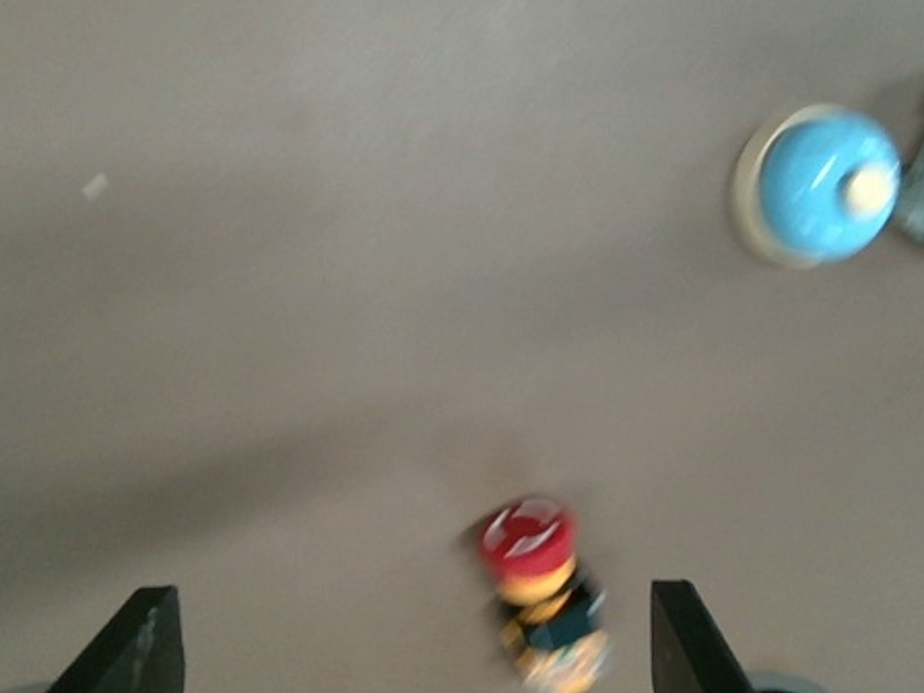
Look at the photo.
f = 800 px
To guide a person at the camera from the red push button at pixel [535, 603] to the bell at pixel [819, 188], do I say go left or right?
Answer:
right
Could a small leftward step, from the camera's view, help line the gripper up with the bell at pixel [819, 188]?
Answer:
no
